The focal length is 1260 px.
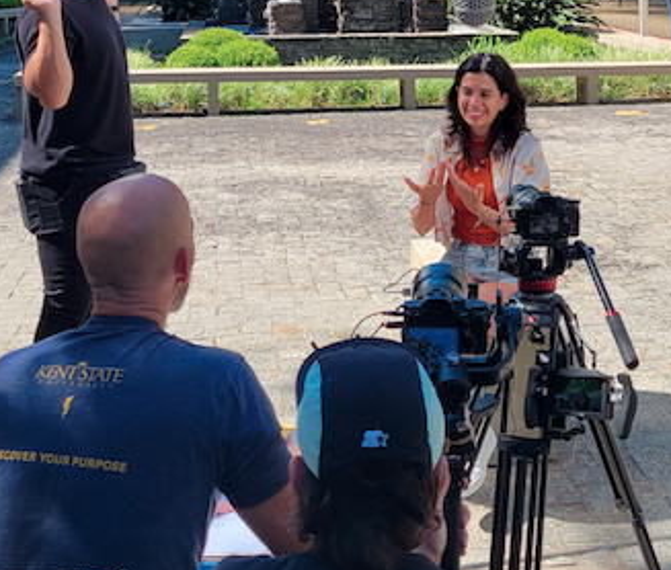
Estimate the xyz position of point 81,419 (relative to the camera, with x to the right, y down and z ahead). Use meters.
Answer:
(-0.49, 0.26, 2.50)

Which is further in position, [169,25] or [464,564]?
[169,25]

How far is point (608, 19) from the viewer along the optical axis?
33.2m

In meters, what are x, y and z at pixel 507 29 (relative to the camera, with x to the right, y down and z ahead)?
(2.95, -4.38, 21.28)

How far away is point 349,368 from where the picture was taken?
6.35 ft

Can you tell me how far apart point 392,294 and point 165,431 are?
5381 millimetres

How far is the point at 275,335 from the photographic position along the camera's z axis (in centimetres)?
715

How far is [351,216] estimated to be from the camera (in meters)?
10.2

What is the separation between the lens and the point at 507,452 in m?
3.56

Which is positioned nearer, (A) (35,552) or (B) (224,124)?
(A) (35,552)

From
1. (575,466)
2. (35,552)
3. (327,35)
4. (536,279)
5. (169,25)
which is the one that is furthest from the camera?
(169,25)

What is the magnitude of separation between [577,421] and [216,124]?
12.3m

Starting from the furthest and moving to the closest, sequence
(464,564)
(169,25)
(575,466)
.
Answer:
(169,25) > (575,466) > (464,564)

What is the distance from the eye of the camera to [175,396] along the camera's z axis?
2.56 metres

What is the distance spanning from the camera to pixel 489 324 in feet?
9.96

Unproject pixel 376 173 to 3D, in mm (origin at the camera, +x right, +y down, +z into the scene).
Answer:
(391, -1066, 11994)

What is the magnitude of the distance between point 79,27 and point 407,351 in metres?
3.09

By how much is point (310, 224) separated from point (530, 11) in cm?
1281

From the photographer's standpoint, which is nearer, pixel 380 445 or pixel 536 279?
pixel 380 445

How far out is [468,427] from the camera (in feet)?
9.43

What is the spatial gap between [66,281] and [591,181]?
7.50 meters

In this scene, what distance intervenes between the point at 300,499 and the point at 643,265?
691cm

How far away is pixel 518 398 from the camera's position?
4.02 m
